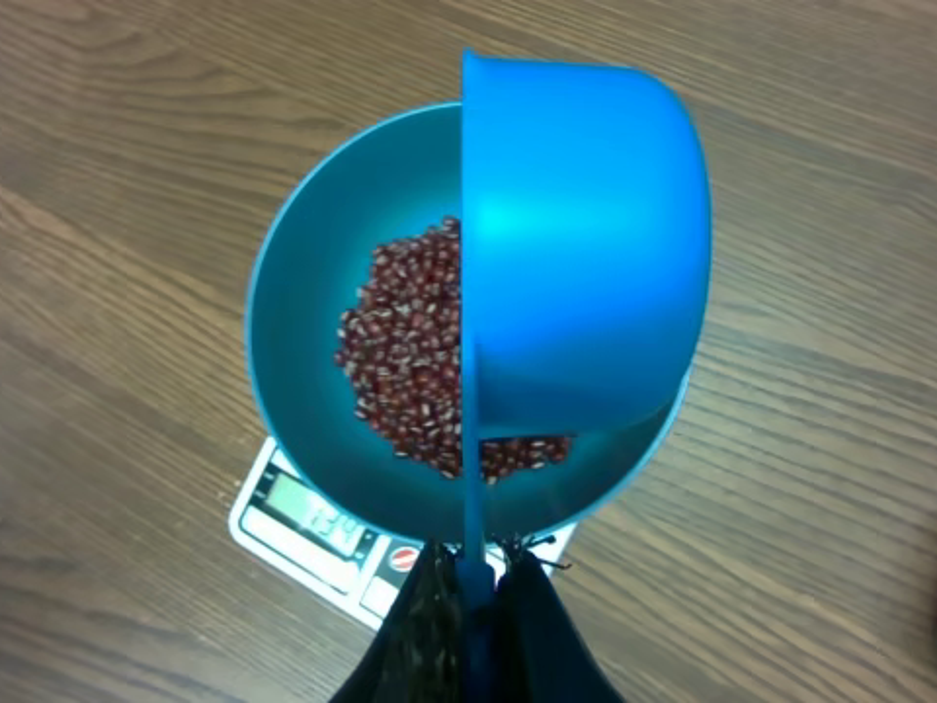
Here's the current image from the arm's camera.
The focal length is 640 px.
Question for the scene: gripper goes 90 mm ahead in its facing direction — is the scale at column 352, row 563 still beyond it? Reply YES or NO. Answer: YES
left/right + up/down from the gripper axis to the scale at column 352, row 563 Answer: left by 71 mm; down by 152 mm
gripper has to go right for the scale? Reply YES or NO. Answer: NO
